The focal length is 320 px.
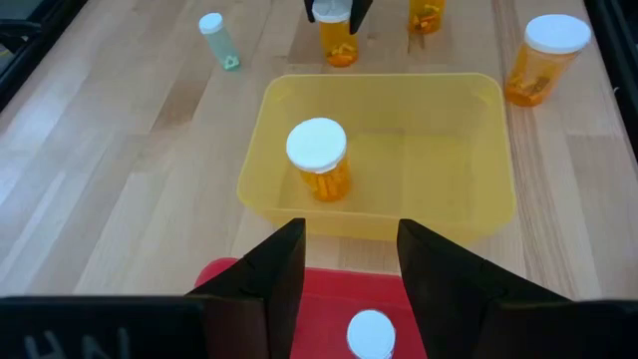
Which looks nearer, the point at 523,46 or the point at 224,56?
the point at 523,46

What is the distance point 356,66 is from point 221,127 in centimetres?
16.8

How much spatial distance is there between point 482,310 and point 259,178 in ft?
0.722

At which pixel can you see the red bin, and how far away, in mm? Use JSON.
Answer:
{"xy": [329, 293], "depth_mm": 245}

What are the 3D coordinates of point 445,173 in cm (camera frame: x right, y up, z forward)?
(11.0, 0.9, 28.7)

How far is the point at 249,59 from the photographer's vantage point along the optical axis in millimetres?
405

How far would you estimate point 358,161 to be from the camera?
30.7cm

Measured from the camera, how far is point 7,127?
1.358ft

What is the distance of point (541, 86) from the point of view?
28.4 cm

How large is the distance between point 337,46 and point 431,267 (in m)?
0.323

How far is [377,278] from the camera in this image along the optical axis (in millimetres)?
198

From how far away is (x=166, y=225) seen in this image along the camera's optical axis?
12.14 inches

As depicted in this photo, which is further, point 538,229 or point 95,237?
point 95,237

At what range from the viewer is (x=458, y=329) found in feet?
0.219

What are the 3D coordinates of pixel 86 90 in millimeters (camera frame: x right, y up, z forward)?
(-315, 124, 427)

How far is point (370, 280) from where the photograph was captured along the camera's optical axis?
203 mm

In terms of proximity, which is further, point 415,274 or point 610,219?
point 610,219

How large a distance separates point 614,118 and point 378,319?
29.1cm
